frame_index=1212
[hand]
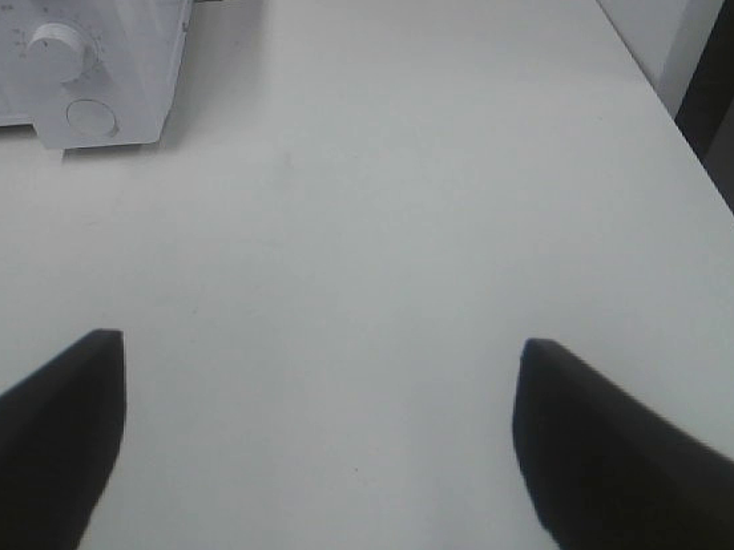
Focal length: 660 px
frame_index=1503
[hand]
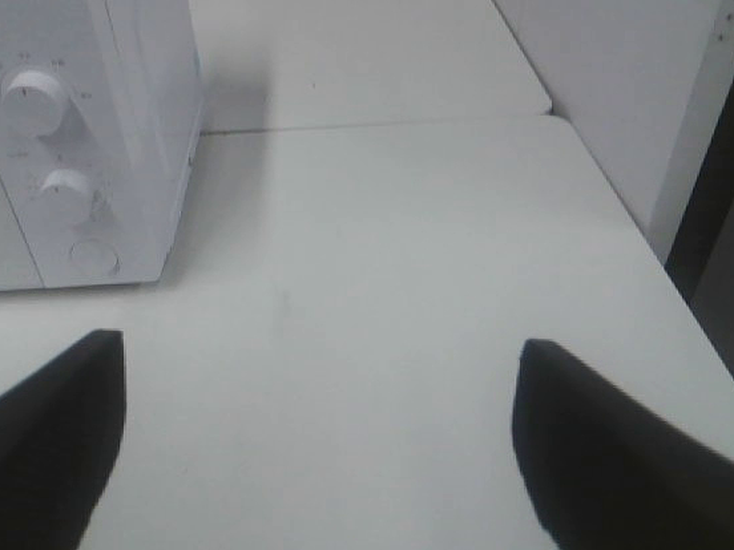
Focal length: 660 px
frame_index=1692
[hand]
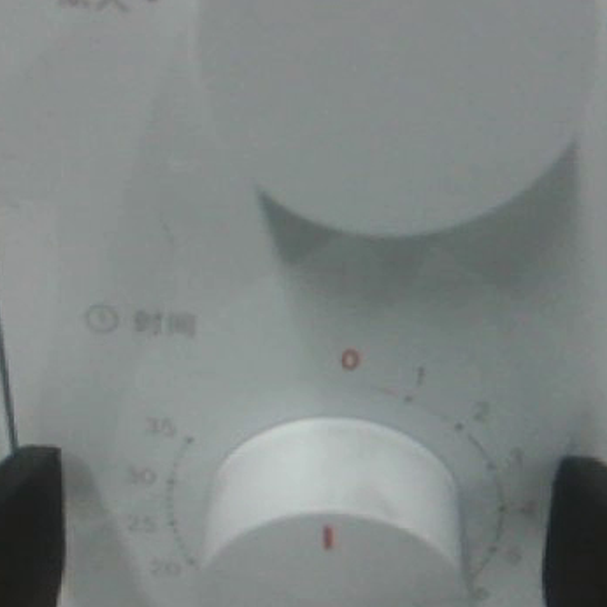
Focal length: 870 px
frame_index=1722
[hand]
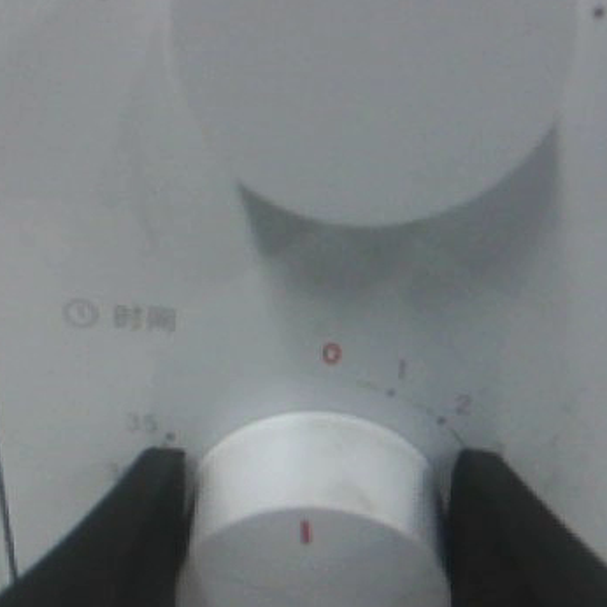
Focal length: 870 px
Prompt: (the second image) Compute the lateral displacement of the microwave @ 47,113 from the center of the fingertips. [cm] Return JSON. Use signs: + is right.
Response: {"right_cm": -17.2}

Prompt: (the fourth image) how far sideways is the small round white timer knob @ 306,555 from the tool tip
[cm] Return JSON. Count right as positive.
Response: {"right_cm": -0.6}

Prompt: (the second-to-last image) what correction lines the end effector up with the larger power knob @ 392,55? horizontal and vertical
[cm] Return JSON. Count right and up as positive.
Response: {"right_cm": 0.2, "up_cm": 6.9}

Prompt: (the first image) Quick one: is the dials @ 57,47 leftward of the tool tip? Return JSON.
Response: {"result": true}

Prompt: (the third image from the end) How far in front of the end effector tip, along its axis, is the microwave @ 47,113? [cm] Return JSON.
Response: {"result_cm": 31.9}

